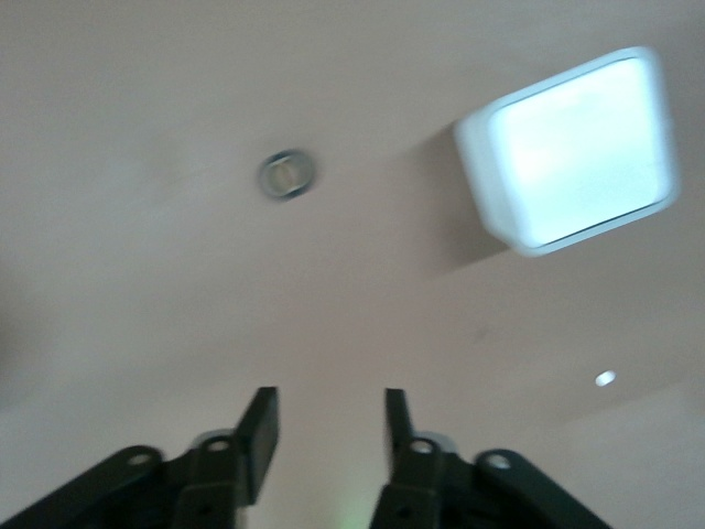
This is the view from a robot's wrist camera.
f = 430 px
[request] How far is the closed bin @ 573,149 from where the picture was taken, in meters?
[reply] It's roughly 0.375 m from the lens.
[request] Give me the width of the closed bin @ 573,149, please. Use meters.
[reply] Maybe 0.150 m.
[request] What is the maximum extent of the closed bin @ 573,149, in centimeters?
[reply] It measures roughly 23.6 cm.
